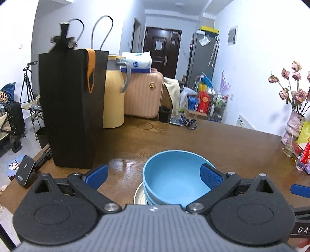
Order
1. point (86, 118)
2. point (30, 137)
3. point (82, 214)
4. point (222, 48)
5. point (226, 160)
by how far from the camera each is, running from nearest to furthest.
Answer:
point (82, 214) → point (86, 118) → point (226, 160) → point (30, 137) → point (222, 48)

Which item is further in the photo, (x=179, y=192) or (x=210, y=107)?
(x=210, y=107)

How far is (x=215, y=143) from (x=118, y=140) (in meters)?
0.423

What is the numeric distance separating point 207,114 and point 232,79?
701mm

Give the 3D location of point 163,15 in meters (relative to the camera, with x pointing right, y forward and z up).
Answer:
(0.284, 3.537, 3.630)

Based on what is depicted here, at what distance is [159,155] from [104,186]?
17.9cm

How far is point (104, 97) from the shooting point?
1.784 ft

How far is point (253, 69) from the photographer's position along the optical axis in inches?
51.85

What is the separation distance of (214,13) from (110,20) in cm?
248.6

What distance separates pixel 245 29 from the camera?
1.365 meters

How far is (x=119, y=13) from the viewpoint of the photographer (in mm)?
2048

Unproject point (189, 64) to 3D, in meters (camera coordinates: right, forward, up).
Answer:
(0.795, 3.046, 1.509)

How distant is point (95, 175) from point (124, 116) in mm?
653

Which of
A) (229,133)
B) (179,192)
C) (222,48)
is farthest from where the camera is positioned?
(222,48)

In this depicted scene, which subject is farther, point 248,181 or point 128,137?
point 128,137

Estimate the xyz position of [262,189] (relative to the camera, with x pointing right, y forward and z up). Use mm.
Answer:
(74, 73, -41)

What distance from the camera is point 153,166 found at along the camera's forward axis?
0.300m

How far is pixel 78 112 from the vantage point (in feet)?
1.007

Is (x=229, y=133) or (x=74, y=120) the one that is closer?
(x=74, y=120)

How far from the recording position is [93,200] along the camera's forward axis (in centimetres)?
6.2

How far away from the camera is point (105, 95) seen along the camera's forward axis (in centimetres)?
54.3

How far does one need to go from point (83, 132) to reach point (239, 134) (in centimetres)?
78.1

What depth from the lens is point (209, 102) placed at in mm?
2153
